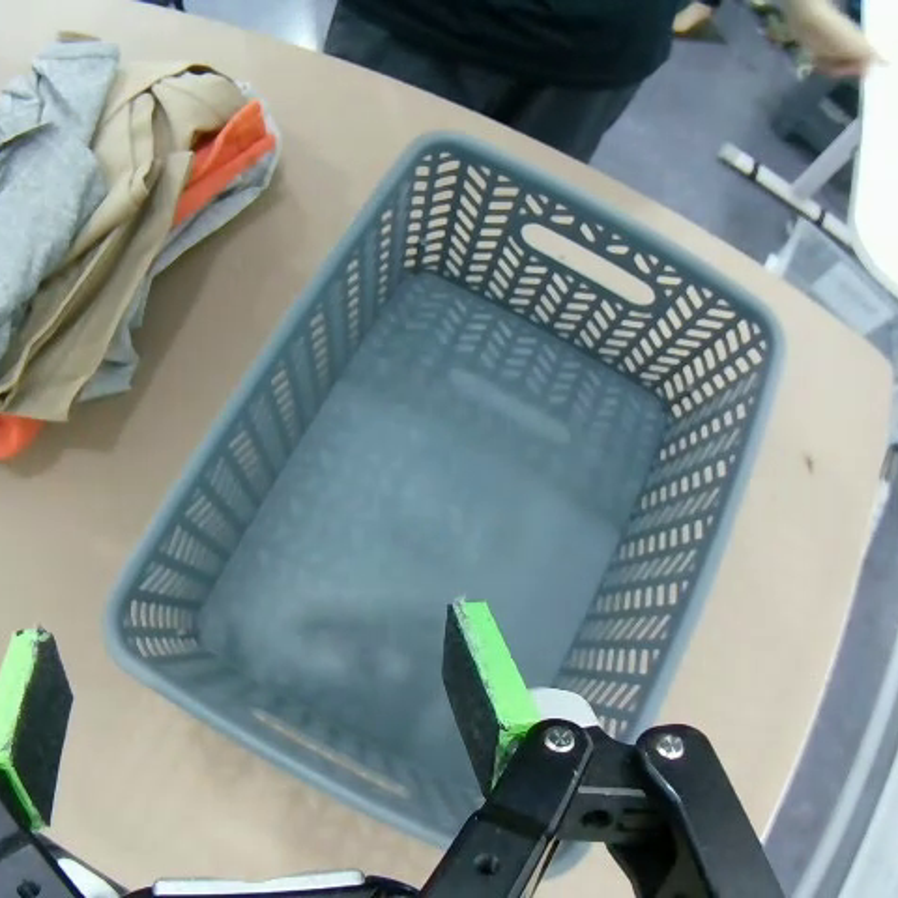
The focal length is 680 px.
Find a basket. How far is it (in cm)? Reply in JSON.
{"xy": [500, 425], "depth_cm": 41.8}
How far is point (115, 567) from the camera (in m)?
0.38
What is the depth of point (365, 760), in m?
0.32
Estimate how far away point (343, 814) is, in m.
0.36
